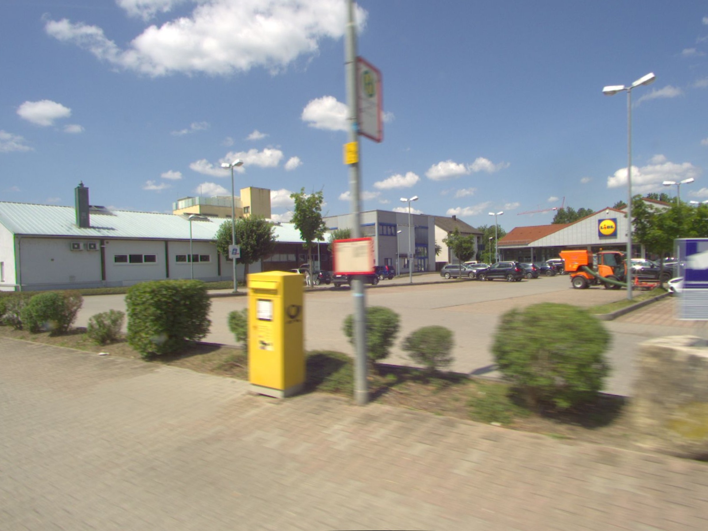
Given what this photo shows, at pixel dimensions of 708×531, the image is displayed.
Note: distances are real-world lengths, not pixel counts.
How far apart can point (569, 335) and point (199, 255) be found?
41.3 meters

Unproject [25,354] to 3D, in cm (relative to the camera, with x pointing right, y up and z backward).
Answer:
(-603, -159, -834)

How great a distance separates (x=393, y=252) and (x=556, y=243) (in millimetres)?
22567

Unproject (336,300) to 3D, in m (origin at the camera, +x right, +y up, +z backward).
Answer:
(-0.75, -1.47, -19.19)

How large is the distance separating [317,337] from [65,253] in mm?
32212

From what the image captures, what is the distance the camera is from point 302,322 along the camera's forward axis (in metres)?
4.90

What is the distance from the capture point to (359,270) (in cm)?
435

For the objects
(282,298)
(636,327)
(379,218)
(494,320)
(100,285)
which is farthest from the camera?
(379,218)

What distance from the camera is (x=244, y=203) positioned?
74.6 meters

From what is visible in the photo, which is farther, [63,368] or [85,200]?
[85,200]

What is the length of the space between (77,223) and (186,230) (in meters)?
9.09

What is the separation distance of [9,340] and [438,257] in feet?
236

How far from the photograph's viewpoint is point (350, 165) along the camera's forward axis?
4405 millimetres

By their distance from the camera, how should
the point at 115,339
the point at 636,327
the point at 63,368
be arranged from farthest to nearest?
the point at 636,327
the point at 115,339
the point at 63,368

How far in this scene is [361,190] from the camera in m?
4.41

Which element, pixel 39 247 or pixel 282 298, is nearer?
pixel 282 298

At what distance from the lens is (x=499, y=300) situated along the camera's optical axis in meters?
18.2

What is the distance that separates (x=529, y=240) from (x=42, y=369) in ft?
191

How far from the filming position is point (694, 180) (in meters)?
24.8

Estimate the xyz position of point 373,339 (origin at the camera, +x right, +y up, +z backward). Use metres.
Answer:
(0.23, -0.82, -5.01)

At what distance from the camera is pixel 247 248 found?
1582 inches

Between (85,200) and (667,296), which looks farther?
(85,200)

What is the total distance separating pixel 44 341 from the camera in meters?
9.56
